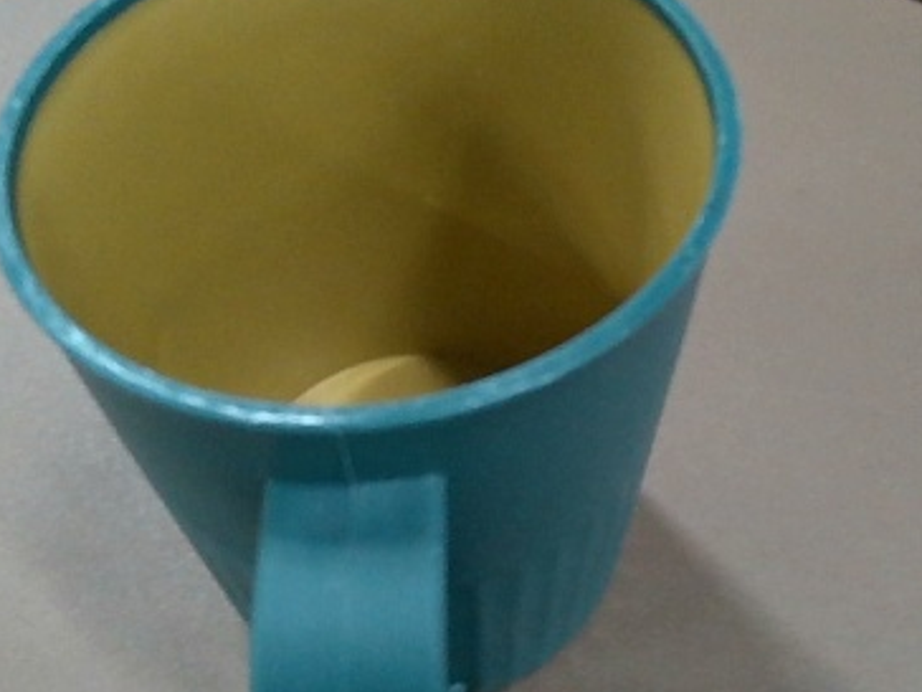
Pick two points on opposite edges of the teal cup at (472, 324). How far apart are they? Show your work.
True size ≈ 7.7 cm
Endpoints: (156, 487), (730, 192)
Size in the image = √((730 - 156)² + (487 - 192)²) = 645 px
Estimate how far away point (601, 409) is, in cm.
11.1
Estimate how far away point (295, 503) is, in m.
0.106
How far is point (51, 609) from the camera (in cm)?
18.8
